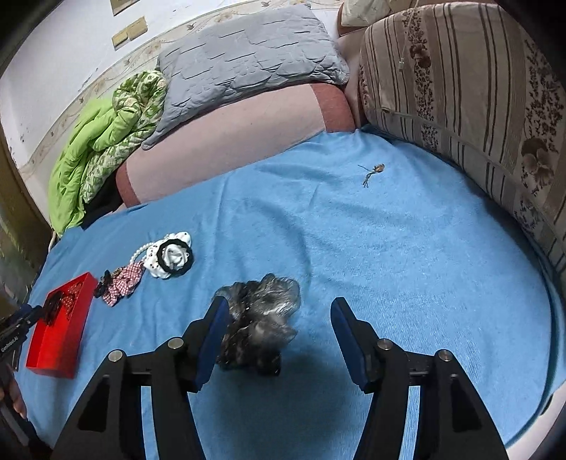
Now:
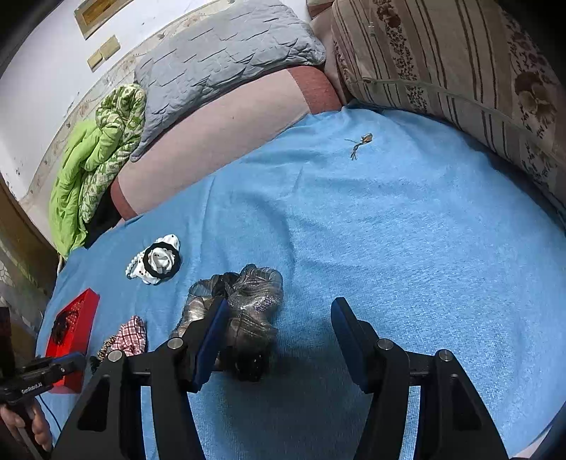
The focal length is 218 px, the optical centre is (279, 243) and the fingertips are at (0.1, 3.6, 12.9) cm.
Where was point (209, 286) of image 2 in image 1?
[230, 292]
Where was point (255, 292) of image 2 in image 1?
[277, 299]
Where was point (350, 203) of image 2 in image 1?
[360, 229]
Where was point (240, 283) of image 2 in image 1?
[262, 291]
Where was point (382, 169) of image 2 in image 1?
[389, 201]
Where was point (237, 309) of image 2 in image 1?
[260, 314]
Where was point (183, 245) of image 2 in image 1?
[196, 243]
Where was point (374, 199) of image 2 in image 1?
[381, 228]
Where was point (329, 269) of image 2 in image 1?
[341, 286]
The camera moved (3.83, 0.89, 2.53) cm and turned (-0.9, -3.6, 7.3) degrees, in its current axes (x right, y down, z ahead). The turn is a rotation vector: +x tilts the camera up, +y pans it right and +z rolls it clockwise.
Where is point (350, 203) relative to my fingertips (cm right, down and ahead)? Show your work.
Same point in image 1: (360, 229)
Lens distortion: too large to triangulate
Depth ≈ 23.3 cm
Right of the camera ≈ 8.0 cm
Down from the camera ≈ -4.5 cm
From the fingertips = (right, down, depth) - fingertips = (8.0, -4.5, 23.3) - (0.1, 3.6, 12.9) = (7.9, -8.1, 10.4) cm
If I closed now, would that point be between the fingertips? no
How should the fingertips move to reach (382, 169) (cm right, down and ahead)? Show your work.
Same point in image 1: (389, 201)
Lens distortion: too large to triangulate
Depth ≈ 25.2 cm
Right of the camera ≈ 13.6 cm
Down from the camera ≈ -9.8 cm
From the fingertips = (right, down, depth) - fingertips = (13.6, -9.8, 25.2) - (0.1, 3.6, 12.9) = (13.5, -13.4, 12.3) cm
If I closed now, would that point be between the fingertips? no
